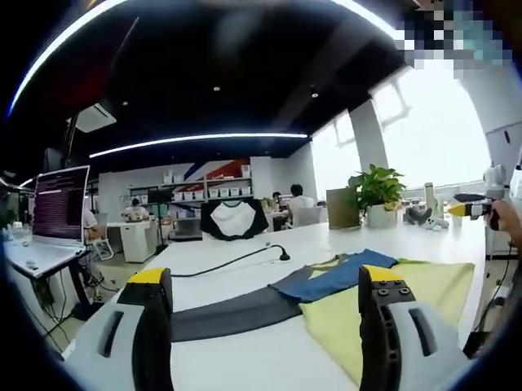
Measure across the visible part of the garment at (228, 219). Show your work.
Physical span ≈ 46.7 cm
Edges: (200, 222), (265, 217)
Apparent span = √((265 − 200)² + (222 − 217)²) = 65 px
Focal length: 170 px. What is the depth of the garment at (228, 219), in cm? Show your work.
Depth = focal length × physical span ÷ apparent span = 170 × 46.7 ÷ 65 = 122.1 cm
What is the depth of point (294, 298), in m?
0.299
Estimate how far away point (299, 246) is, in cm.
73.6
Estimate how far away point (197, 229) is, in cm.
441.1
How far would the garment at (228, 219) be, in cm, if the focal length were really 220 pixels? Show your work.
Depth = focal length × physical span ÷ apparent span = 220 × 46.7 ÷ 65 = 158.1 cm
